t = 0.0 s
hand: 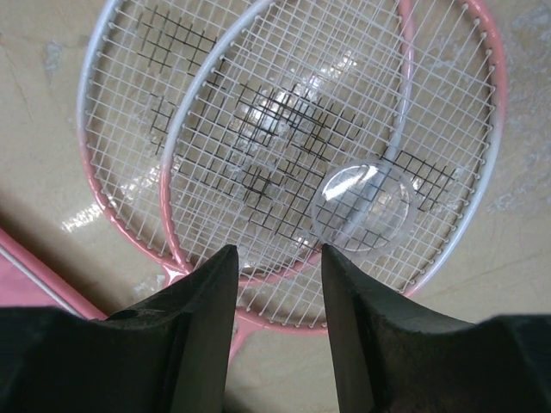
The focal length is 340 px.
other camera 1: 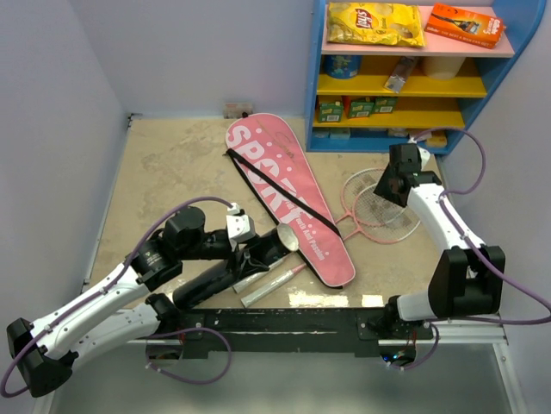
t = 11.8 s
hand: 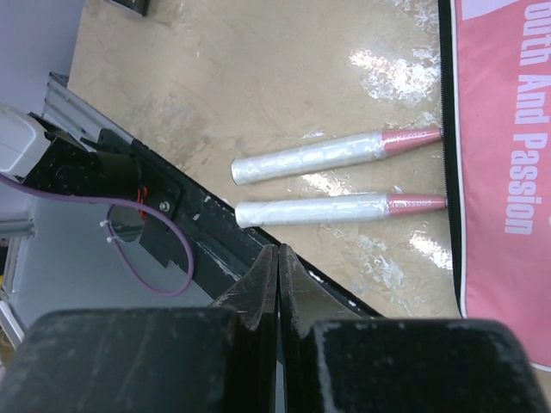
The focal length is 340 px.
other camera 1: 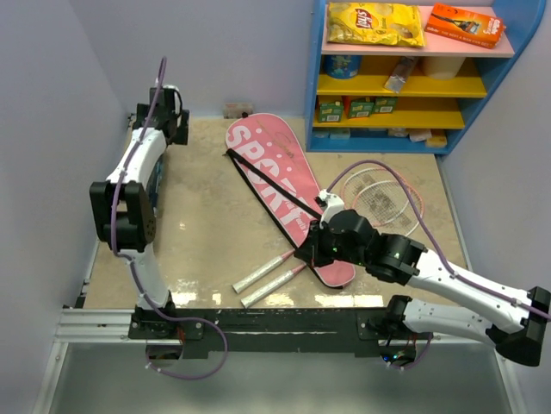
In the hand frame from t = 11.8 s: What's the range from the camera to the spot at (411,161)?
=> 292 mm
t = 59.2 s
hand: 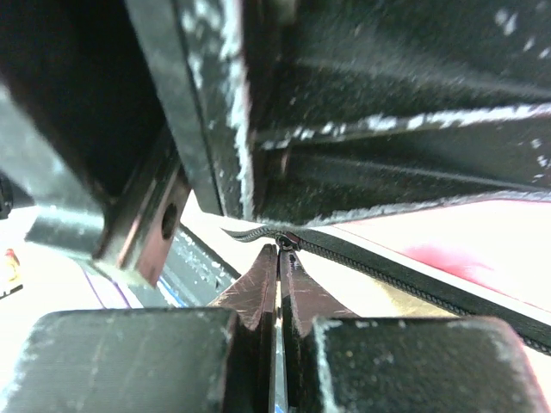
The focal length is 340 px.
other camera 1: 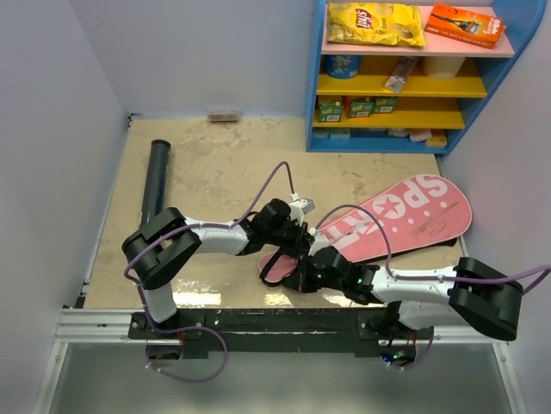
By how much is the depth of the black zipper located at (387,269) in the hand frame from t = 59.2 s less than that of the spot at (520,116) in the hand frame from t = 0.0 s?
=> 64 mm
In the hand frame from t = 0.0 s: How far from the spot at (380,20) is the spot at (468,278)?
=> 180 mm
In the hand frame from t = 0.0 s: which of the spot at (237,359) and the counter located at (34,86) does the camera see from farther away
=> the spot at (237,359)
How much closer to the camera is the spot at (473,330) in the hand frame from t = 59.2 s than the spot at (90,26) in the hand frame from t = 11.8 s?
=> 500 mm
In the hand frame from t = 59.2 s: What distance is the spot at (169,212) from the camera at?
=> 55 mm
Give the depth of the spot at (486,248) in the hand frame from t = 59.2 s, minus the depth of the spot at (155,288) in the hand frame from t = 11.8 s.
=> -358 mm
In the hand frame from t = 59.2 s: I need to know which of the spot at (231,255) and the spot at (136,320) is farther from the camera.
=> the spot at (231,255)
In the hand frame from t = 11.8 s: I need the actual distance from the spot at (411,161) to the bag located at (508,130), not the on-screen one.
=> 78 mm
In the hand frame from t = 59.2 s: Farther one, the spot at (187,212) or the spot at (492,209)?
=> the spot at (187,212)
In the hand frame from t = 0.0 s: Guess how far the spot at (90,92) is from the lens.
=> 215 mm
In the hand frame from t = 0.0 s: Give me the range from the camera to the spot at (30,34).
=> 211 mm
